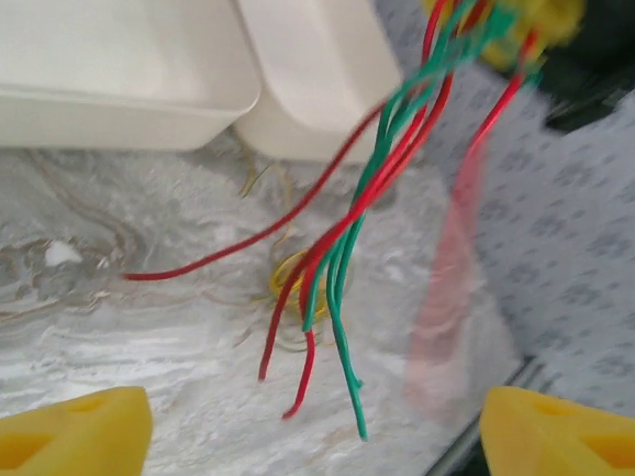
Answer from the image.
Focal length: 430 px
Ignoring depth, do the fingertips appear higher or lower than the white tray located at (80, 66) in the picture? Lower.
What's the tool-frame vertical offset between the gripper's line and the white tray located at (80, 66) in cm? 5.6 up
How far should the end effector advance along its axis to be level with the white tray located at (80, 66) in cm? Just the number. 29.8
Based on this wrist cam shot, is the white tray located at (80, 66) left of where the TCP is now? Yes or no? Yes.
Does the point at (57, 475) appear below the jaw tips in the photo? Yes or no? Yes.
